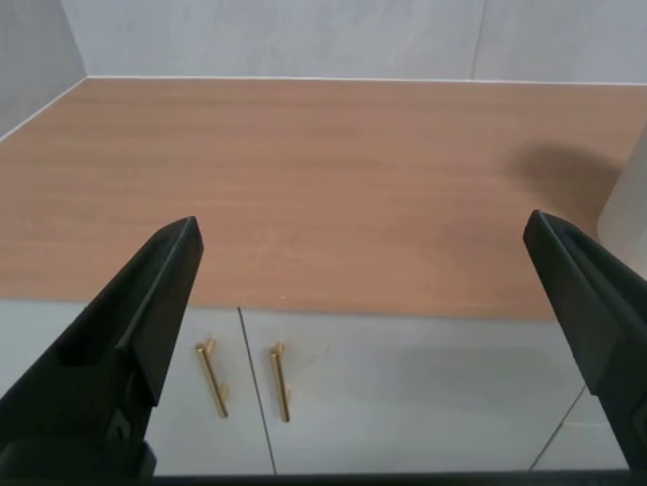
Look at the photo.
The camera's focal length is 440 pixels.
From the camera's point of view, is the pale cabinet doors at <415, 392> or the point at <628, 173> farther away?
The pale cabinet doors at <415, 392>.
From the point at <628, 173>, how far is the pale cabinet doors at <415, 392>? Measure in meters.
0.341 m.
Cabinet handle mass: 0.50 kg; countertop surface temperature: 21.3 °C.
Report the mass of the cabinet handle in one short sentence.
The cabinet handle has a mass of 0.50 kg.
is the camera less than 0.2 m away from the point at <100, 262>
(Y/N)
N.
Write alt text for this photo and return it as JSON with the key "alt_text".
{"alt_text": "Wrist-camera view of a wooden countertop above pale cabinets with brass-coloured handles, framed by two black gripper fingers."}
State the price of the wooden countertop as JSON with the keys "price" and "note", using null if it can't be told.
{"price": null, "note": "The photo doesn't show what the countertop cost."}
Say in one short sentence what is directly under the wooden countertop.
Pale cabinets are directly under the wooden countertop.
